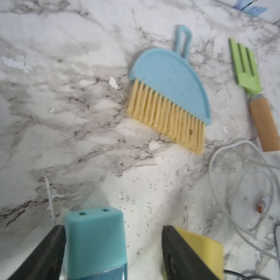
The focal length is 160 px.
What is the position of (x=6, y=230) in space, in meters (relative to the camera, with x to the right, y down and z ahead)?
(-0.090, 0.058, 0.092)

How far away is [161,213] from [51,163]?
118 mm

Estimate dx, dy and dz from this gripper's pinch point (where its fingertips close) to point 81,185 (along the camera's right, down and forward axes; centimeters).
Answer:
(-3.2, -1.5, 3.3)

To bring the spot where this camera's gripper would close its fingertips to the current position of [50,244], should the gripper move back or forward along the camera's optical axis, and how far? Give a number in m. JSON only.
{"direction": "back", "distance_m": 0.026}

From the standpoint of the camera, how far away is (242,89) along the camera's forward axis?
0.312 m

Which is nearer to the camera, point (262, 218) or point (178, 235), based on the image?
point (178, 235)

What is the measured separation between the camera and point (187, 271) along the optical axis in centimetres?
6.8

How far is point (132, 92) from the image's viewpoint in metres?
0.162

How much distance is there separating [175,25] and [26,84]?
0.218m

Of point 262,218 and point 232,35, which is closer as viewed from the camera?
point 262,218

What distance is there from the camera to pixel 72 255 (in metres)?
0.084

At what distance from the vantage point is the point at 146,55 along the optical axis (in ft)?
0.609

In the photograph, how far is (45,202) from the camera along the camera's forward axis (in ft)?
0.354

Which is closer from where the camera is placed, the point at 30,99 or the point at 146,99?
the point at 30,99

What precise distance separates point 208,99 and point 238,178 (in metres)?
0.116

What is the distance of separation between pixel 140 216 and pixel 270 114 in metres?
0.269

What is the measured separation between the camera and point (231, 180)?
245 millimetres

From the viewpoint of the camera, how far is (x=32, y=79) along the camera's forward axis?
11.7 cm

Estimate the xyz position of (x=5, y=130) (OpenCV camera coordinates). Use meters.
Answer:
(-0.099, -0.006, 0.100)

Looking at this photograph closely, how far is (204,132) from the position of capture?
0.700ft

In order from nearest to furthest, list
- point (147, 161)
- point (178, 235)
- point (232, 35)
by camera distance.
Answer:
point (178, 235) → point (147, 161) → point (232, 35)

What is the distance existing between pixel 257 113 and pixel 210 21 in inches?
6.50

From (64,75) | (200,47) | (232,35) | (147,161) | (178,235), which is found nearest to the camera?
(178,235)

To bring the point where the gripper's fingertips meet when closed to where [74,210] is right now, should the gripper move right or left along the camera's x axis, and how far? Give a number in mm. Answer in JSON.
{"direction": "left", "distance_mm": 36}

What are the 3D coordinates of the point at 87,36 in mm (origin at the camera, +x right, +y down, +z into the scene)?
(-53, -99, 154)

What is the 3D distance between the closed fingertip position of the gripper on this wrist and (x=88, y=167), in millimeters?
56
